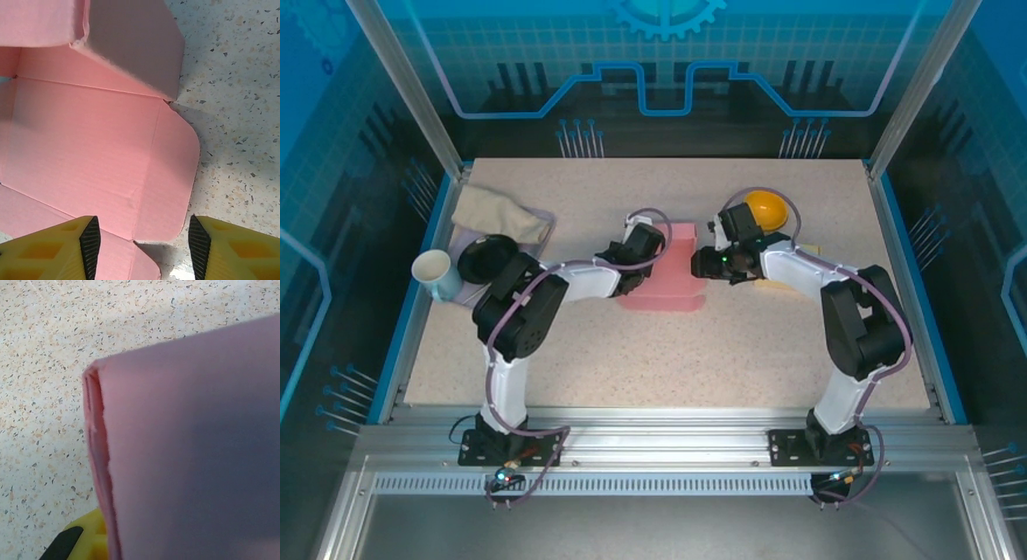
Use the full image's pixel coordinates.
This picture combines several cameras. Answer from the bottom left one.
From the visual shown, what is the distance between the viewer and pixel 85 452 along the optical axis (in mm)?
152

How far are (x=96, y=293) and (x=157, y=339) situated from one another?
89 mm

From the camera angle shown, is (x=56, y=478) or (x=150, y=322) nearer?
(x=56, y=478)

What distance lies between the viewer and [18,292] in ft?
0.818

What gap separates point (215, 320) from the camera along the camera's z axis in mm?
163

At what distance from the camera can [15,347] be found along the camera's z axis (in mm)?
215

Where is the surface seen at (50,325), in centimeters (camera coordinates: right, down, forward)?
(-8.2, -8.7, 21.3)

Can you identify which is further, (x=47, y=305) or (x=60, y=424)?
(x=47, y=305)

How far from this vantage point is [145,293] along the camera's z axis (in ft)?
0.638

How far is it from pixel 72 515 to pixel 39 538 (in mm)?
24

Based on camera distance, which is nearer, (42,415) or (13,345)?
(42,415)

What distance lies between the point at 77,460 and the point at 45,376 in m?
0.081

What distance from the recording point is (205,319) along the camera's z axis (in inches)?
6.54

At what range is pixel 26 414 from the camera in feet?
0.590

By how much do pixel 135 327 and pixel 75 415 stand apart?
84 mm

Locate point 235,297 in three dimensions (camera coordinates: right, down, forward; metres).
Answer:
(0.072, -0.093, 0.166)

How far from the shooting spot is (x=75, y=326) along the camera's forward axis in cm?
20.3
